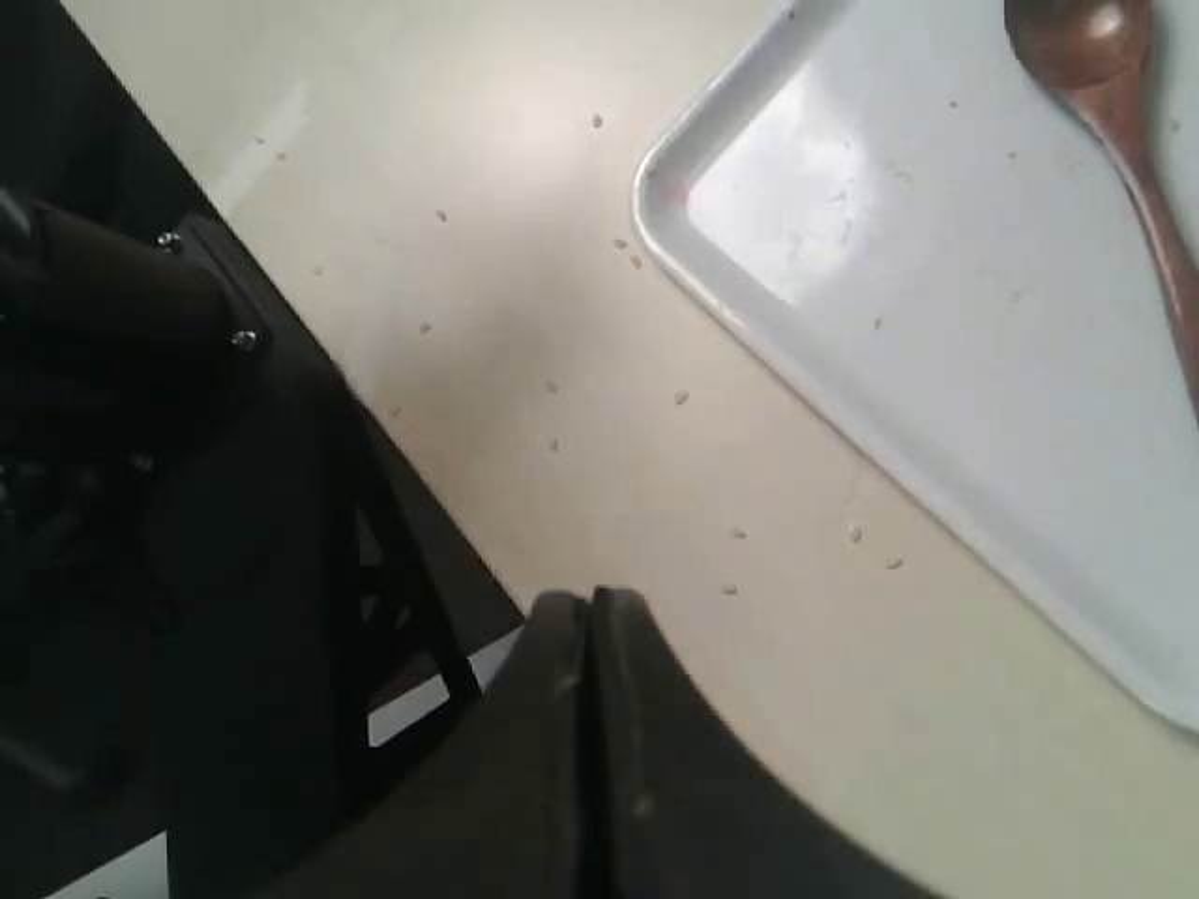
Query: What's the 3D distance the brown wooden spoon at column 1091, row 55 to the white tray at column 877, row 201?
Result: Straight line: 7.4cm.
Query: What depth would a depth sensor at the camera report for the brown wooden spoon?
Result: Around 28.5cm.
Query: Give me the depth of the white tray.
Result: 31.4cm or so.
